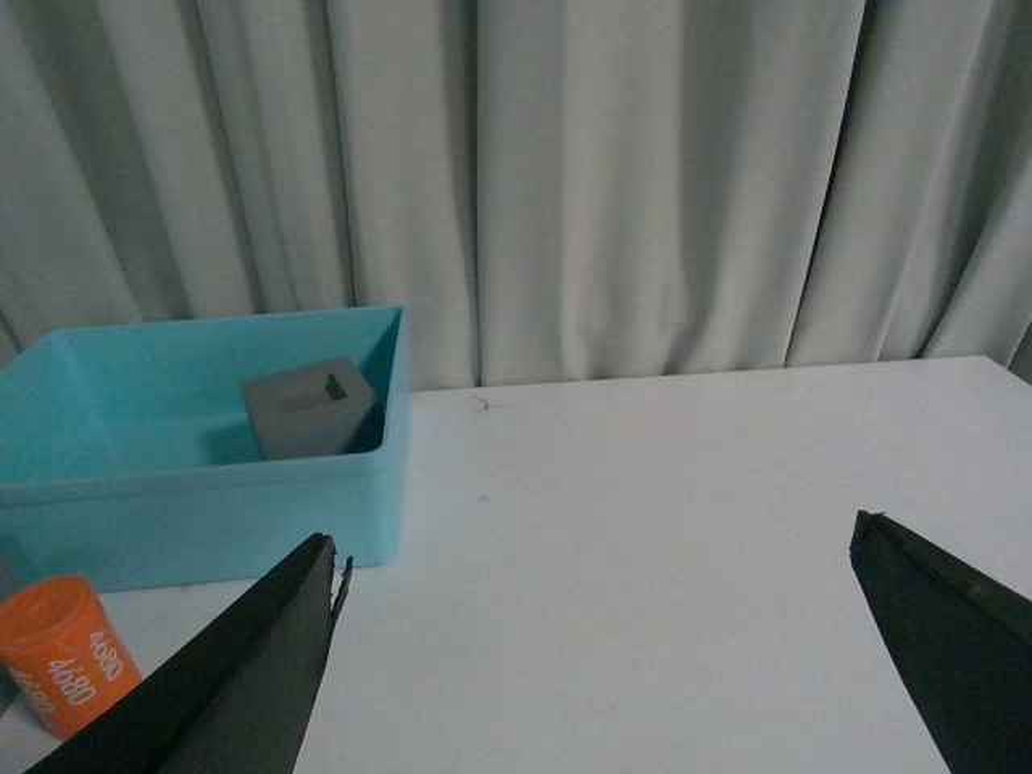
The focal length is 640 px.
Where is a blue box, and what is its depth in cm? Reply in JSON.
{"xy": [105, 442], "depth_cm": 59.3}
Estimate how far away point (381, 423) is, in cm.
48.8
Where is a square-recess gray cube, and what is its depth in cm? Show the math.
Position in the image: (313, 410)
Endpoints: (253, 428), (376, 397)
Size in pixels = √((376 − 253)² + (428 − 397)²) = 127 px
True size ≈ 8.9 cm
Depth = focal length × true size ÷ size in pixels = 640 × 8.9 ÷ 127 = 44.9 cm
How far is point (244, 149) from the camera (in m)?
0.511
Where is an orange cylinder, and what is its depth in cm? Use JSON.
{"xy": [62, 652], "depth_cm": 31.3}
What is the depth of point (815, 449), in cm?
55.5
